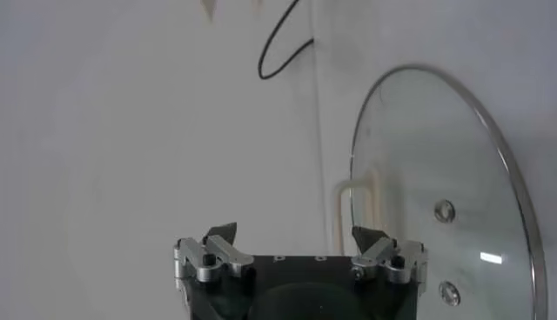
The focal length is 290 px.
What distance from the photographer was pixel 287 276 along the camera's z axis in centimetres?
15.0

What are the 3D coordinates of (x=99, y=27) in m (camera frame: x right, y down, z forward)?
(-0.361, -0.268, 0.566)

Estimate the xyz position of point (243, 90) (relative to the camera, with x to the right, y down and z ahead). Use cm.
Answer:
(-7.8, -15.1, 60.7)

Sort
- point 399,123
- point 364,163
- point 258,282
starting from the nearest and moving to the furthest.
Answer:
point 258,282 < point 399,123 < point 364,163

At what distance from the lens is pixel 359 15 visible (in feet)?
1.156

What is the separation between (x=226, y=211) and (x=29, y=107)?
1.447ft

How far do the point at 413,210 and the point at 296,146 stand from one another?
37.6cm

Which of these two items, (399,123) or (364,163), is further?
(364,163)

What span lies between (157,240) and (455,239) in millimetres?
556

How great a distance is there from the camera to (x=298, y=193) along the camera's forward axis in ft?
2.020

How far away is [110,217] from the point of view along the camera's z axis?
0.584 m

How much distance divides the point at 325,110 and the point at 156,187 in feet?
1.241

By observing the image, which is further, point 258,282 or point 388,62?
point 388,62

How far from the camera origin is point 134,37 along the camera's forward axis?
0.575 m

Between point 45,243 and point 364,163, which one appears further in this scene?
point 45,243

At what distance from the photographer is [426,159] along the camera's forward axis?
232 mm

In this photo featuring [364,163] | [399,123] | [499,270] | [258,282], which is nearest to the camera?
[258,282]

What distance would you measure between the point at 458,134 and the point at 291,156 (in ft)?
1.406

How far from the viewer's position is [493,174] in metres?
0.173

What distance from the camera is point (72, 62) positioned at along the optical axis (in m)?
0.564

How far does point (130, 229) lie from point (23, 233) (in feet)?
0.680

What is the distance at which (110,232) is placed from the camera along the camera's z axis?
1.917ft

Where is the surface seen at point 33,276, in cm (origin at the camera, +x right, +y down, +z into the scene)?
(-50.0, 23.4, 57.5)
